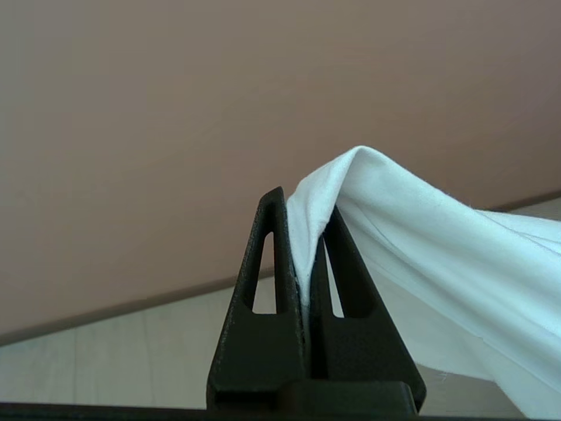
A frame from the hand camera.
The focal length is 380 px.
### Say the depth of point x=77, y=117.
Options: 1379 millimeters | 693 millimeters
693 millimeters

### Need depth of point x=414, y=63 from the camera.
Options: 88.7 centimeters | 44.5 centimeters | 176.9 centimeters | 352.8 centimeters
88.7 centimeters

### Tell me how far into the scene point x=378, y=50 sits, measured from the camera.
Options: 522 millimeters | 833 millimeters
833 millimeters

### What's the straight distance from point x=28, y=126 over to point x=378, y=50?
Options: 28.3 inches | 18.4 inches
28.3 inches

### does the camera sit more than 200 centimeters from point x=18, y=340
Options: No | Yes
No

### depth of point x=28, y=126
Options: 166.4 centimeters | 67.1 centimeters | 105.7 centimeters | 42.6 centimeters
67.1 centimeters

